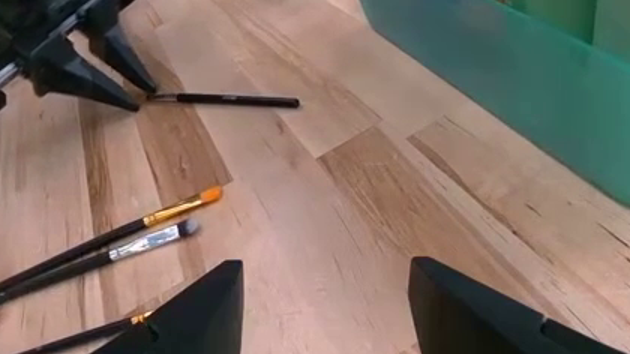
For point column 380, row 36 and point column 336, row 321, whose distance to the camera is larger?
Point column 380, row 36.
Can you tell how far point column 132, row 41 is from the camera?
47.7 cm.
Can you estimate how far point column 336, row 321 is from point column 11, row 269?
21.1 cm.
Depth check: which is nearer the camera, point column 68, row 11 or point column 537, row 257?
Point column 537, row 257.
Quick one: depth of point column 11, row 269?
28.0 cm.
distance from camera to point column 522, row 6?
19.3 cm.
how far is it point column 132, row 41 to point column 68, row 11
13.0 cm.
